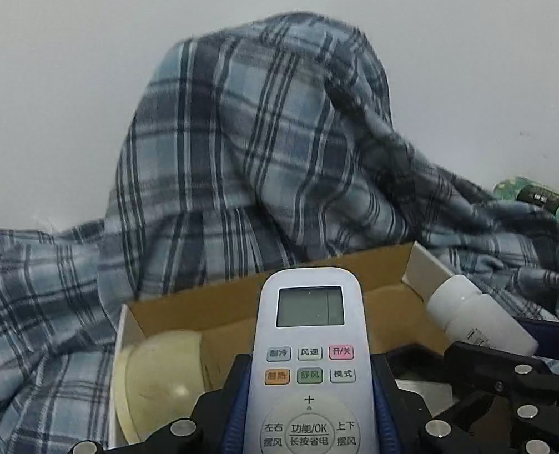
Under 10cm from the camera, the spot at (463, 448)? yes
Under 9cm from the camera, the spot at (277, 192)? no
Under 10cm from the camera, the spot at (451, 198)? no
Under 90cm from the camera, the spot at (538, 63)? yes
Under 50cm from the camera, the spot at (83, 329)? yes
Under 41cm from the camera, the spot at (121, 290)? yes
